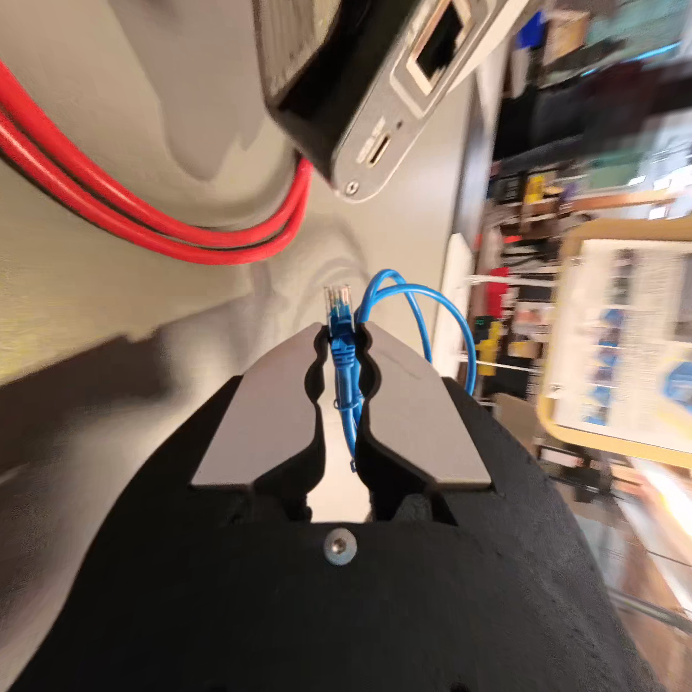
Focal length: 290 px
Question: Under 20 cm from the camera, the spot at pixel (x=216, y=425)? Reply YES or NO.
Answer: YES

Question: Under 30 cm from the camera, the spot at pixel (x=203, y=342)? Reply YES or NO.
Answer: YES

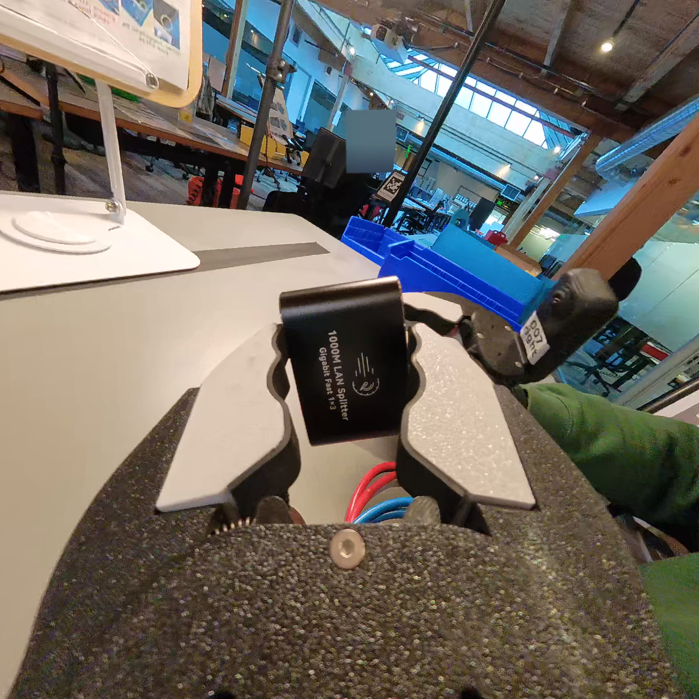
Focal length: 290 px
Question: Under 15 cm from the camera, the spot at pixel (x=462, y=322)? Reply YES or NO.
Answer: NO

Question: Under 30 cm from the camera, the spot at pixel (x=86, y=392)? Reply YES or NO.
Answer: YES

